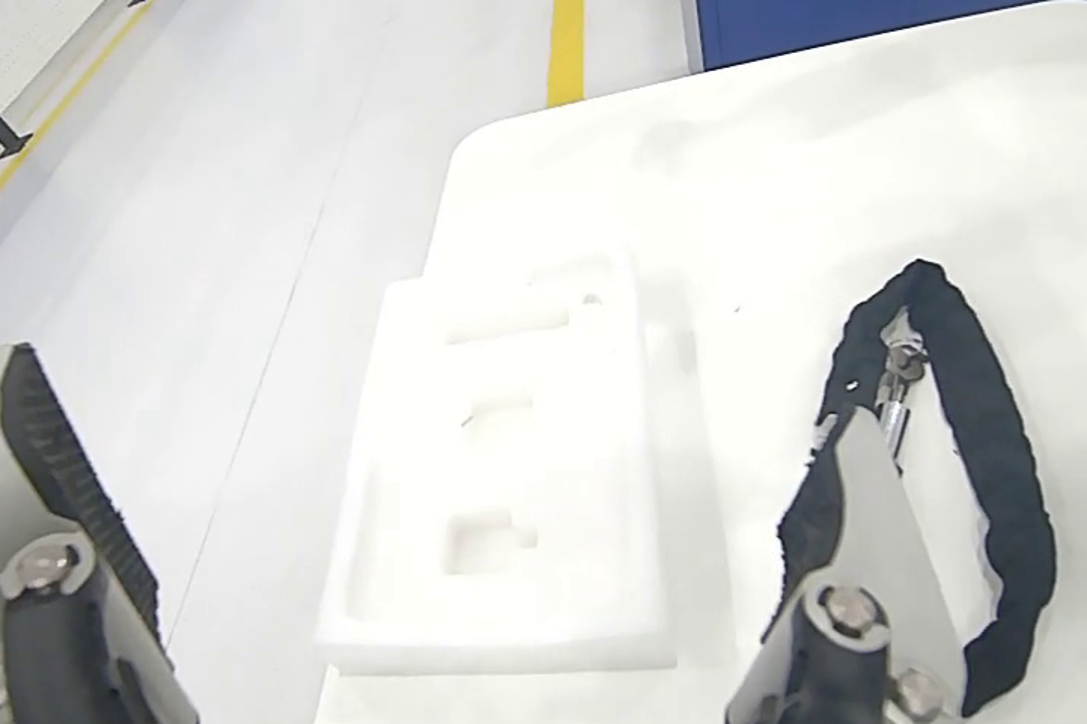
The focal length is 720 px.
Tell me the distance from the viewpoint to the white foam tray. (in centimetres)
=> Looks like 44.3 cm.
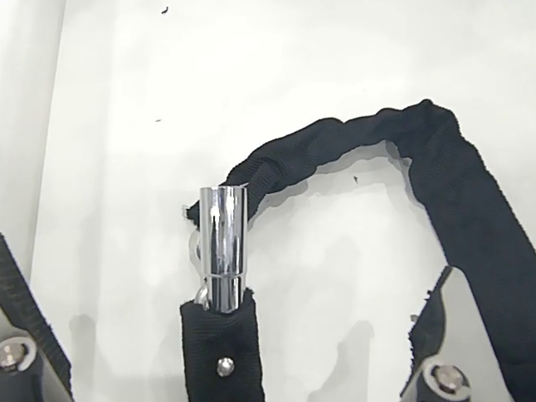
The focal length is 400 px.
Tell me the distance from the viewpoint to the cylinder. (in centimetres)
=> Looks like 15.0 cm.
